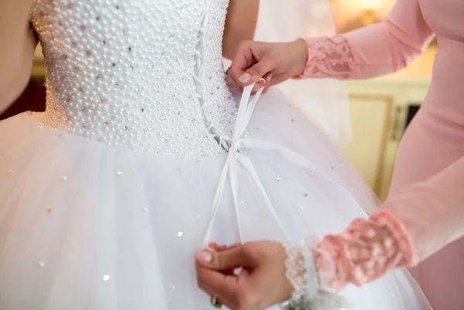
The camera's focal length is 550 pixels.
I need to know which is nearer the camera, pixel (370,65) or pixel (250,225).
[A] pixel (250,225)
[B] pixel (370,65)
A
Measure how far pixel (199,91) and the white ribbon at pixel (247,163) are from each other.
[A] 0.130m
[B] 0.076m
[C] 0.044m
A
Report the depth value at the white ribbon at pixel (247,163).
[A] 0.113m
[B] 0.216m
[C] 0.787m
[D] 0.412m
C
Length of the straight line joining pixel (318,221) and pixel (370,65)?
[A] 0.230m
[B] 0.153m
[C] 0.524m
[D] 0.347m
D
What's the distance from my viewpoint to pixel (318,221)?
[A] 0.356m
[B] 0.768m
B
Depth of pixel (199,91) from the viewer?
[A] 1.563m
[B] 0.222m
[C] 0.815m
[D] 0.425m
C
